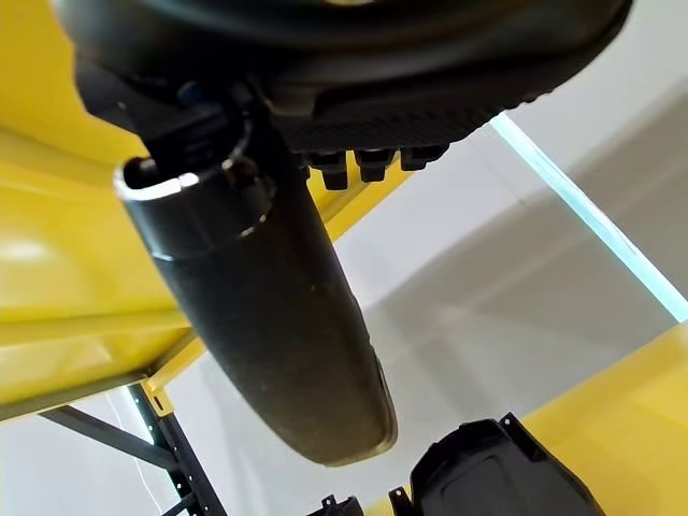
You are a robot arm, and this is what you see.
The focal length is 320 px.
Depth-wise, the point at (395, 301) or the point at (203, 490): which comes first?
The point at (203, 490)
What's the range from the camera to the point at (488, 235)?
71.1 cm
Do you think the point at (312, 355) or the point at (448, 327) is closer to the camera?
The point at (312, 355)
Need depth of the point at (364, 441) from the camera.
8.9 cm
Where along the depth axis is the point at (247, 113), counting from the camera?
5.2 cm
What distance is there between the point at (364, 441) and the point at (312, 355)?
3.7 cm
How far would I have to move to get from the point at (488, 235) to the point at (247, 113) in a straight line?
74.1 cm
